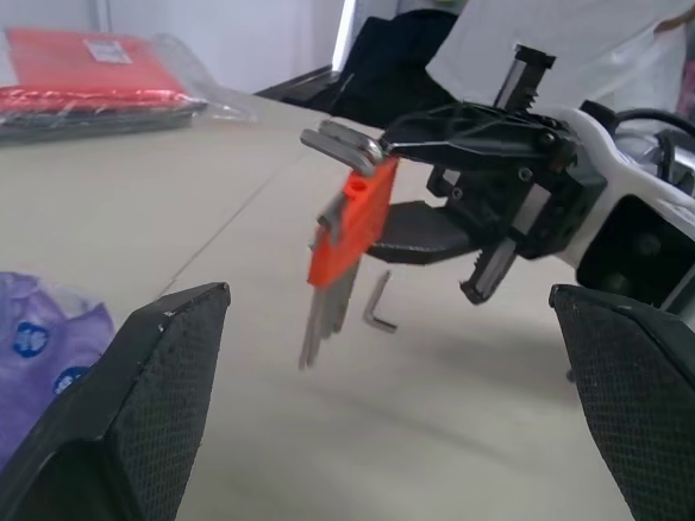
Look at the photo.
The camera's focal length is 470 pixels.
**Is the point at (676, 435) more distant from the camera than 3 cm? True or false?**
true

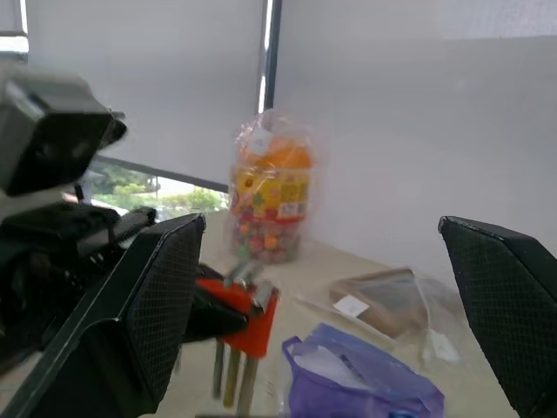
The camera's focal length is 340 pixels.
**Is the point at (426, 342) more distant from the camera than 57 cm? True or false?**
false

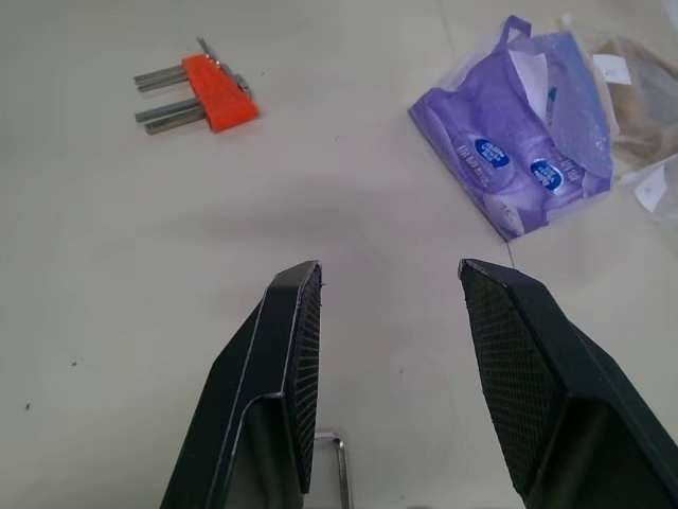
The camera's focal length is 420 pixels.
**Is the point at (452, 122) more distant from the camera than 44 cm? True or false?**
false

